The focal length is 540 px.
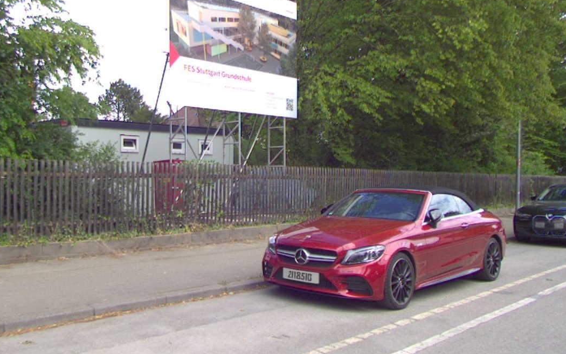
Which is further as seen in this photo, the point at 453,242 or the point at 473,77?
the point at 473,77

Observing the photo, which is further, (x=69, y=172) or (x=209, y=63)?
(x=209, y=63)

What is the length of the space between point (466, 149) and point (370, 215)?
15.2 m

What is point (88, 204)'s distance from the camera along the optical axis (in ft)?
29.8

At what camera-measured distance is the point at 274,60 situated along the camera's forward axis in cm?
1388

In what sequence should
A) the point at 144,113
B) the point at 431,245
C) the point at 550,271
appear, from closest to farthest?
1. the point at 431,245
2. the point at 550,271
3. the point at 144,113

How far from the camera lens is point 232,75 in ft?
41.6

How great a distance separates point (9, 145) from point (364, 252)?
593 centimetres

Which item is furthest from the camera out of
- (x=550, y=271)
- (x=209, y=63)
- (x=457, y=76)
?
(x=457, y=76)

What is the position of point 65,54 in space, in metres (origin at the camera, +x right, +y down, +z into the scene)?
(-3.35, -1.84, 7.84)

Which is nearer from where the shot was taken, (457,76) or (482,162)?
(457,76)

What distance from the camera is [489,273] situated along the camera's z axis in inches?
344

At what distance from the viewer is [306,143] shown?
19.6 meters

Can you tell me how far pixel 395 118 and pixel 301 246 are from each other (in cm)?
1134

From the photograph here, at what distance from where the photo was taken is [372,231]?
22.0ft

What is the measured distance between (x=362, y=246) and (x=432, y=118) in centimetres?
1173

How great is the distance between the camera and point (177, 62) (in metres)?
11.3

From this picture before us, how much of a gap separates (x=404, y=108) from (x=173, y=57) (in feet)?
25.9

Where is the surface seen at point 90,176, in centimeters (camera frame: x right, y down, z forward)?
(-316, 0, 843)

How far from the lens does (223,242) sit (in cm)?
1034

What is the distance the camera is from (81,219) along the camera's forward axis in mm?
8264

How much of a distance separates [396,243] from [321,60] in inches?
440

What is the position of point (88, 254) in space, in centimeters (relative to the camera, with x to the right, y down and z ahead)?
(-310, 120, 819)
